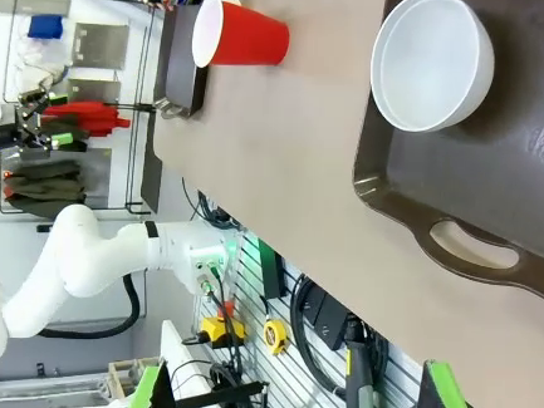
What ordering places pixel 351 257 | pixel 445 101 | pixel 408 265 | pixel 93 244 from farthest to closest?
pixel 93 244
pixel 351 257
pixel 408 265
pixel 445 101

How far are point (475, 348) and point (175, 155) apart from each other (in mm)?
799

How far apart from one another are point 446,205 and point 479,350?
0.126m

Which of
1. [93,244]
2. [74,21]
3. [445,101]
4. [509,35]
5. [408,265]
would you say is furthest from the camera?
[74,21]

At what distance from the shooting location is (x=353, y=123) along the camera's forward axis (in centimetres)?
47.8

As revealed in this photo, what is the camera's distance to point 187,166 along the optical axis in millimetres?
924

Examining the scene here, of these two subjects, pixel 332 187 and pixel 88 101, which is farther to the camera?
pixel 88 101

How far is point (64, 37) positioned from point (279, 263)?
334.1cm

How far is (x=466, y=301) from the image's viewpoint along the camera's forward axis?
0.346m

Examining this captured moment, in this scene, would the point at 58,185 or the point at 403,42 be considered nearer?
the point at 403,42

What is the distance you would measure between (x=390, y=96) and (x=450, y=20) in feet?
0.276

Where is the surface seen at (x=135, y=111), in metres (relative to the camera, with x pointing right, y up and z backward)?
(-1.221, 0.845, -3.895)

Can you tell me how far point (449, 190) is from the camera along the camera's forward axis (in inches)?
14.39

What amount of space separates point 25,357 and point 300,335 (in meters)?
4.148

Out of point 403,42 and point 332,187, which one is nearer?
point 403,42

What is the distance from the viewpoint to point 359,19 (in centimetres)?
46.7

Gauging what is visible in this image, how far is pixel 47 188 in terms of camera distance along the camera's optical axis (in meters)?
3.705

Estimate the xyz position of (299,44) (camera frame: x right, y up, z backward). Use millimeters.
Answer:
(35, 209, -568)

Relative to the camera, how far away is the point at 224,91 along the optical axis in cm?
77.0

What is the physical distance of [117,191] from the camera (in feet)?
13.524

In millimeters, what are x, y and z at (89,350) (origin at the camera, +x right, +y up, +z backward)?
(-1851, -1446, -4157)

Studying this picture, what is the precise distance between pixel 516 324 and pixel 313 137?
323mm

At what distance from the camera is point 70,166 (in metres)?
3.805
